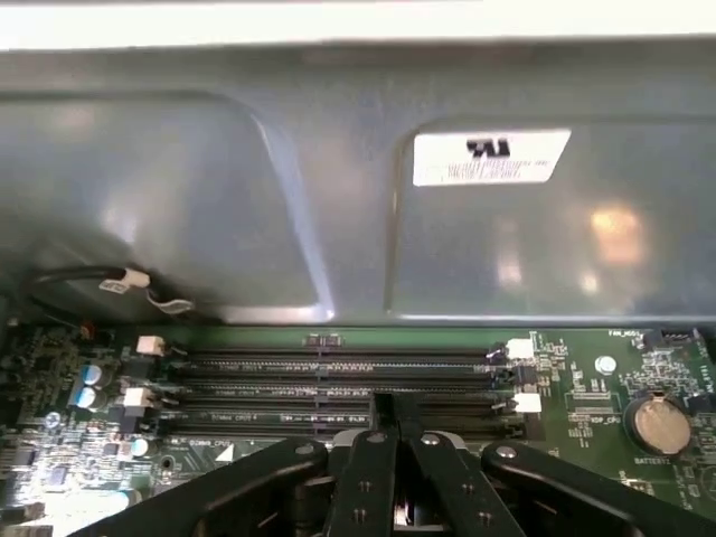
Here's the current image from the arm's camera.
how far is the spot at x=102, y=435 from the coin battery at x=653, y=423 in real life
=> 217mm.
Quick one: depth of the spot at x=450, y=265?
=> 139mm.
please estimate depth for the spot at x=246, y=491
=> 90mm.
